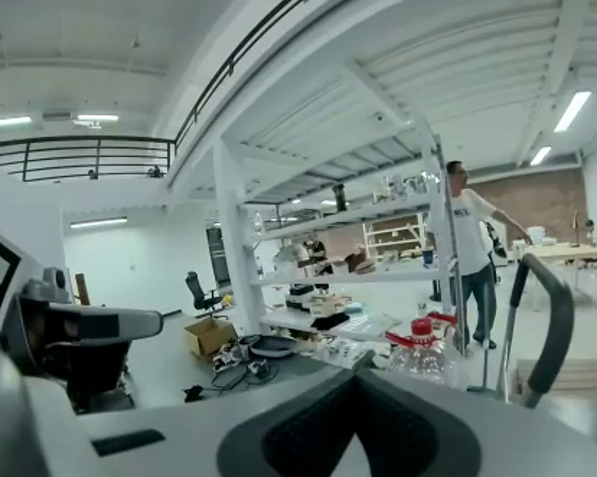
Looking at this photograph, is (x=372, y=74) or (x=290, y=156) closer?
(x=372, y=74)

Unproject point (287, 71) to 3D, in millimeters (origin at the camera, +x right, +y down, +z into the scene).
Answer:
(-142, -1295, 1548)

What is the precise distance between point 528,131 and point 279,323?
4.82 m

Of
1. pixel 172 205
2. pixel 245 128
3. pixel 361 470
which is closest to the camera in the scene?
pixel 361 470

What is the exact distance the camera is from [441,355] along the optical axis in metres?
0.43

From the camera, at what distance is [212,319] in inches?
109.55

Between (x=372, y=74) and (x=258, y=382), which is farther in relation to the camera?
(x=372, y=74)

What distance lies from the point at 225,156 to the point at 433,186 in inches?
87.93

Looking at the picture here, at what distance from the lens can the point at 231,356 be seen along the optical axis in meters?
1.95

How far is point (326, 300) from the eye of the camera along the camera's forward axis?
2.13m

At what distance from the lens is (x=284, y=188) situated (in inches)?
81.98

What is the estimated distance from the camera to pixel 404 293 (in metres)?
3.71

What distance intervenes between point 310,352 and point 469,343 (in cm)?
172.8

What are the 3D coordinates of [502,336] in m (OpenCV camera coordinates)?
(2.116, 1.013, 1.510)

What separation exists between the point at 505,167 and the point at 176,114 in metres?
7.01

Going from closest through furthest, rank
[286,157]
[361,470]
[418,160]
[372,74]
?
[361,470] < [418,160] < [372,74] < [286,157]

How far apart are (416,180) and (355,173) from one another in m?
0.88

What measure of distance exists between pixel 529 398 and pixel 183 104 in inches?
196.77

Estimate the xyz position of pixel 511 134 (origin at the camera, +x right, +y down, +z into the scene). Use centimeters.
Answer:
(345.8, -197.6, 249.6)

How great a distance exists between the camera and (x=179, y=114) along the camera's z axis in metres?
3.90

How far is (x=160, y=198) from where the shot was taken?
4367 mm

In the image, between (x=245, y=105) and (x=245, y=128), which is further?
(x=245, y=128)

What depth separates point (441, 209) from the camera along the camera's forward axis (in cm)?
95.6
